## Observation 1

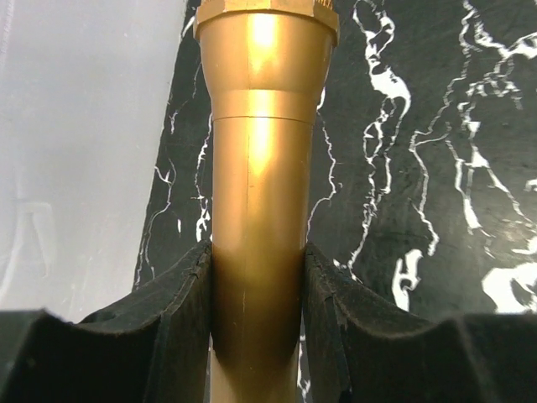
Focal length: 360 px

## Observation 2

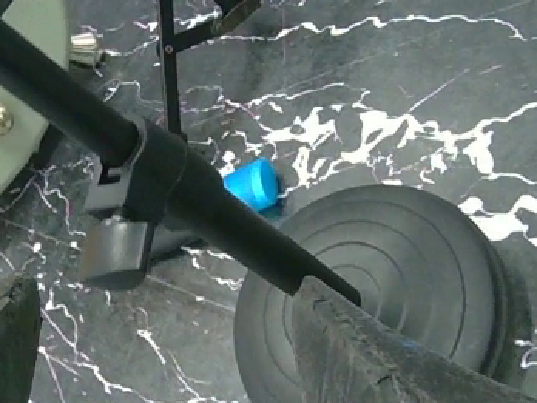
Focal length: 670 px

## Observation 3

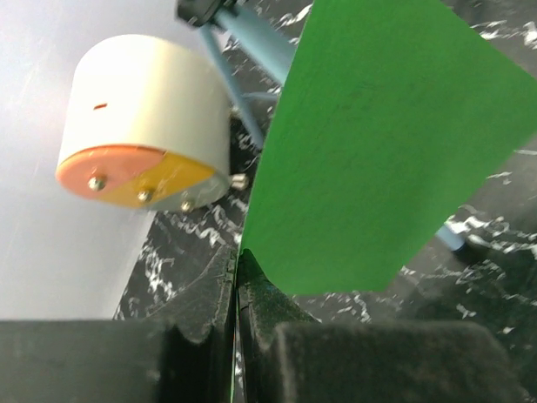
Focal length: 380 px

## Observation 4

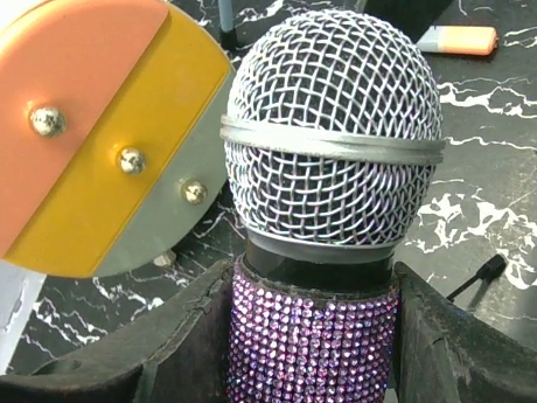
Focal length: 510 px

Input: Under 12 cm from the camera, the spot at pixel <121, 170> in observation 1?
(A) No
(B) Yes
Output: A
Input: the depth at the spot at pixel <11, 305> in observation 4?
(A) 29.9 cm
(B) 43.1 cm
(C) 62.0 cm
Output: C
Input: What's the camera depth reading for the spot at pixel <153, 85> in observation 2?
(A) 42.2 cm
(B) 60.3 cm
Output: A
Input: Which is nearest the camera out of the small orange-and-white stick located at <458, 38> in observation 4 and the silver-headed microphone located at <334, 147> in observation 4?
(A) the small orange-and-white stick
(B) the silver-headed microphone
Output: B
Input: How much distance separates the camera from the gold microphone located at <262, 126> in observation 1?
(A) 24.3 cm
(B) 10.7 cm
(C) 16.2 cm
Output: B
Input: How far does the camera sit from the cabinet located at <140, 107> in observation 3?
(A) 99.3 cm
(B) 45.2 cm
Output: B
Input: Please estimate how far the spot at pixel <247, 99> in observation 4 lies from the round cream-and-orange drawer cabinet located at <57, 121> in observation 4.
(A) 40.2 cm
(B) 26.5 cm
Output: B
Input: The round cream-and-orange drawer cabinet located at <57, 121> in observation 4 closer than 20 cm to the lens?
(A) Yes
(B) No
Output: B
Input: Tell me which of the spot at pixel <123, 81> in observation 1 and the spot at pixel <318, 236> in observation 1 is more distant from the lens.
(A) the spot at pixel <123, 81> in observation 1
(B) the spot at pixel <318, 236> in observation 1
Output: A
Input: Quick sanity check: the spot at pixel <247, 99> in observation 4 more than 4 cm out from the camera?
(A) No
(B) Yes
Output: B
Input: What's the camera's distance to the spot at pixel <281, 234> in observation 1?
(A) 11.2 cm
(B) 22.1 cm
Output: A
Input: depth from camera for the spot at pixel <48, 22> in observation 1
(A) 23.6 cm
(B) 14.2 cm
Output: A
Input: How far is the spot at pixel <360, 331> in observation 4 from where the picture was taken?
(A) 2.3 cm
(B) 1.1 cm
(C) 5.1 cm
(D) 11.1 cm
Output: D
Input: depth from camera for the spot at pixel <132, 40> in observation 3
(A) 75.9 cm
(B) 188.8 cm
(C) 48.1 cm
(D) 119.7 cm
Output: C
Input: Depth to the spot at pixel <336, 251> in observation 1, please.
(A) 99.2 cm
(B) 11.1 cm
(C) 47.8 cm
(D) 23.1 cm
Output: D
